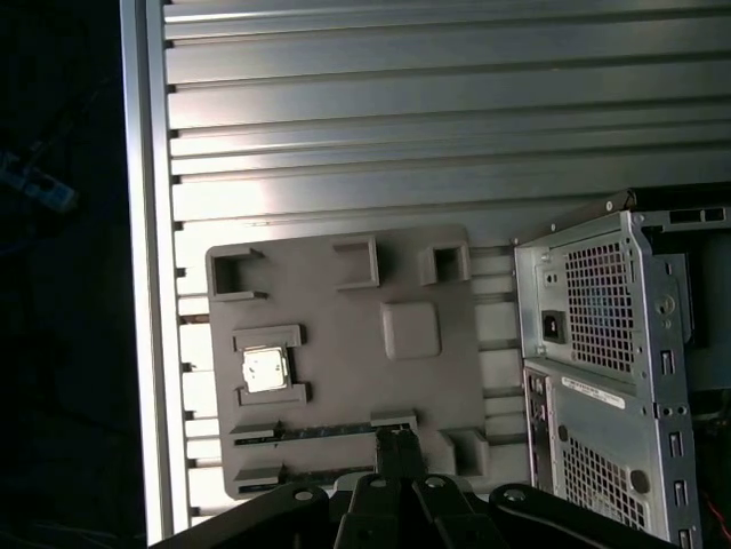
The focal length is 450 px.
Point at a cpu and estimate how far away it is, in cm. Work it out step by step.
Location: (266, 371)
Edge pixels: (242, 371), (288, 365)
Size in pixels = √((288 − 242)² + (371 − 365)²) = 46 px
Physical size ≈ 3.7 cm
Depth = focal length × physical size / size in pixels = 450 × 3.7 / 46 = 36.2 cm
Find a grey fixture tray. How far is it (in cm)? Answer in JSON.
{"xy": [342, 343], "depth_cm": 37.3}
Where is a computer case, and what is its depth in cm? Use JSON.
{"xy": [605, 332], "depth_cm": 27.1}
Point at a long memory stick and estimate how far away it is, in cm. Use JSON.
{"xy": [314, 431], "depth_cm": 36.3}
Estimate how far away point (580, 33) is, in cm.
39.3
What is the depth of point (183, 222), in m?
0.39
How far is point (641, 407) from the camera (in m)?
0.22
